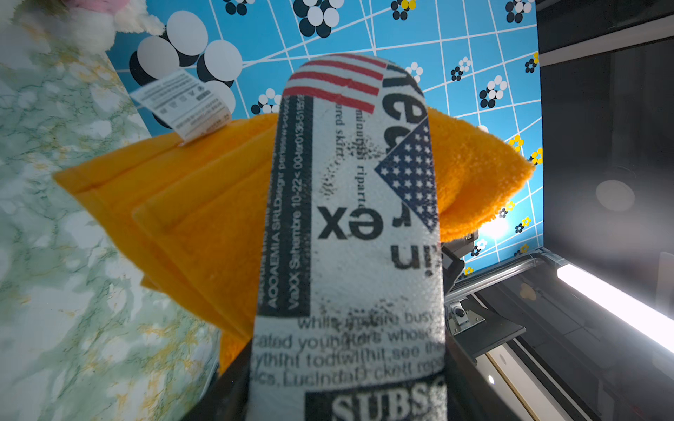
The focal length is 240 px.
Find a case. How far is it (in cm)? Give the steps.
Location: (350, 225)
Edges: (264, 235), (438, 246)
Span in the image = √((438 − 264)² + (246 − 235)²) = 174 px
Real span ≈ 5.7 cm
Distance = focal length × real span ÷ span in the image = 240 × 5.7 ÷ 174 = 7.9 cm
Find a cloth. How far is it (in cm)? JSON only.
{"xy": [190, 204], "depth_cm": 10.2}
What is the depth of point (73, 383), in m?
0.254
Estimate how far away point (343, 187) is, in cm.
7.9
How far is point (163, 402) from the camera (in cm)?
34.1
